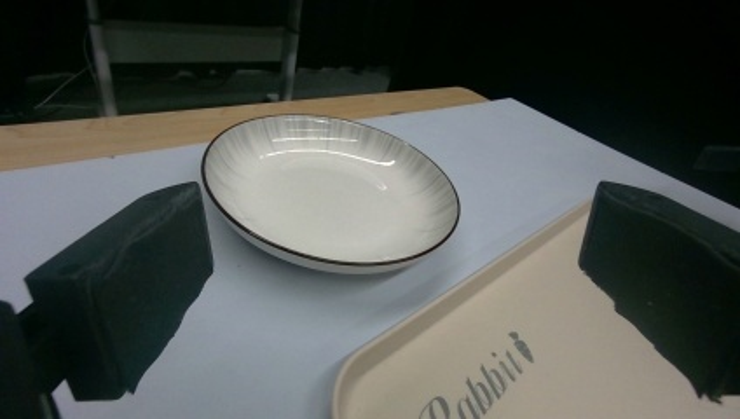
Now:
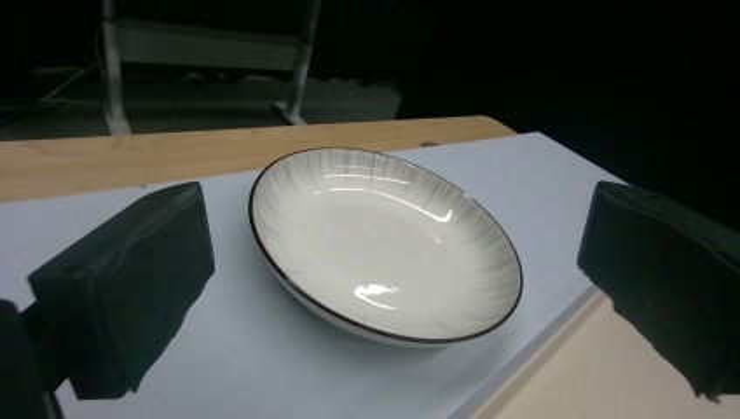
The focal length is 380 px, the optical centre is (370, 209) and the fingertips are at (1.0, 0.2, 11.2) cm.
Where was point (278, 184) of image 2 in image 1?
[235, 148]
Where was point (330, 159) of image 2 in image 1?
[287, 125]
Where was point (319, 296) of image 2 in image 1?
[271, 238]
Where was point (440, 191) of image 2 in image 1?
[393, 148]
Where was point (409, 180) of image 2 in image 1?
[362, 140]
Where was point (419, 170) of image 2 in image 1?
[372, 130]
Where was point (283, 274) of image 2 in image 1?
[236, 222]
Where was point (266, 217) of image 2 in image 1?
[222, 176]
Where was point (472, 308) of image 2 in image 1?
[412, 245]
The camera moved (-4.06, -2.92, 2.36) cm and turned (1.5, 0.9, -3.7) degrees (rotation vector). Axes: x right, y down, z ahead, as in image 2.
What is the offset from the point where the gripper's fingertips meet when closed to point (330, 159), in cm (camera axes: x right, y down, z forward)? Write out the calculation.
In image 1: (287, 125)
Lens distortion: small
Corrected for the turn = (287, 125) rotated by (-1.5, -0.9, 3.7) degrees = (286, 130)
Disparity in x = 286 − 330 = -44 px
Pixels from centre = 286 − 370 = -84 px
Depth = (focal length × move right − pixels from centre × move ahead) ÷ disparity = (380 × (-4.06) − (-84) × 2.36) ÷ (-44) = (-1542.8 − (-198.24)) ÷ (-44) = -1344.56 ÷ (-44) = 30.6 cm
Right of the camera = (x − centre x) × depth ÷ focal length = (330 − 370) × 30.6 ÷ 380 = -3.2 cm
Down from the camera = (y − centre y) × depth ÷ focal length = (159 − 209) × 30.6 ÷ 380 = -4.0 cm
Offset = (right, down, depth) − fingertips = (-3.2, -4.0, 30.6) − (1.0, 0.2, 11.2) = (-4.2, -4.2, 19.4) cm
If I closed now, would that point be between the fingertips? no
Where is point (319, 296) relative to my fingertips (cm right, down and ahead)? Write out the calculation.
In image 1: (271, 238)
Lens distortion: small
Corrected for the turn = (271, 238) rotated by (-1.5, -0.9, 3.7) degrees = (262, 241)
Disparity in x = 262 − 319 = -57 px
Pixels from centre = 262 − 370 = -108 px
Depth = (focal length × move right − pixels from centre × move ahead) ÷ disparity = (380 × (-4.06) − (-108) × 2.36) ÷ (-57) = (-1542.8 − (-254.88)) ÷ (-57) = -1287.92 ÷ (-57) = 22.6 cm
Right of the camera = (x − centre x) × depth ÷ focal length = (319 − 370) × 22.6 ÷ 380 = -3.0 cm
Down from the camera = (y − centre y) × depth ÷ focal length = (296 − 209) × 22.6 ÷ 380 = 5.2 cm
Offset = (right, down, depth) − fingertips = (-3.0, 5.2, 22.6) − (1.0, 0.2, 11.2) = (-4.0, 5.0, 11.4) cm
If I closed now, would that point be between the fingertips? no
